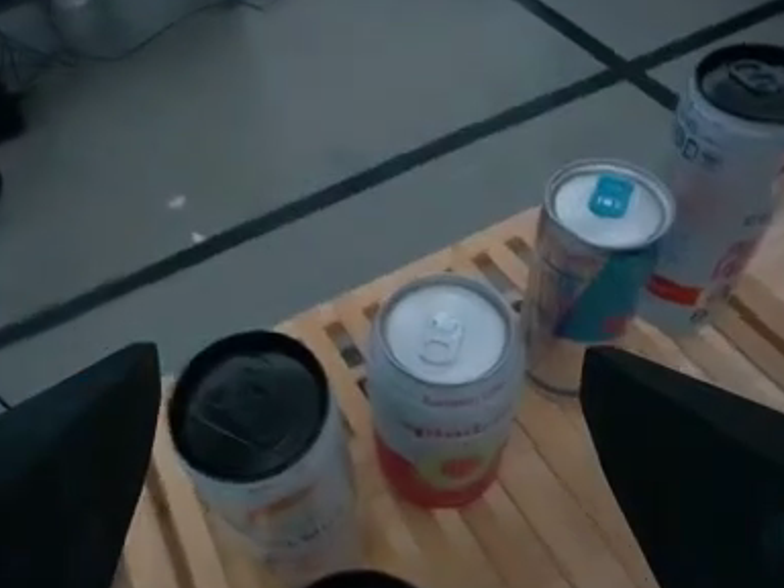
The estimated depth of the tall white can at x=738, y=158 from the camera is 27.3 centimetres.
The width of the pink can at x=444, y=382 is 6.0 centimetres.
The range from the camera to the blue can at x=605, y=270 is 26.8 centimetres.
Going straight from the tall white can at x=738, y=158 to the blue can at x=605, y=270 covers 7.5 centimetres.
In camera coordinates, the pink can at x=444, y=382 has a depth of 24.4 centimetres.
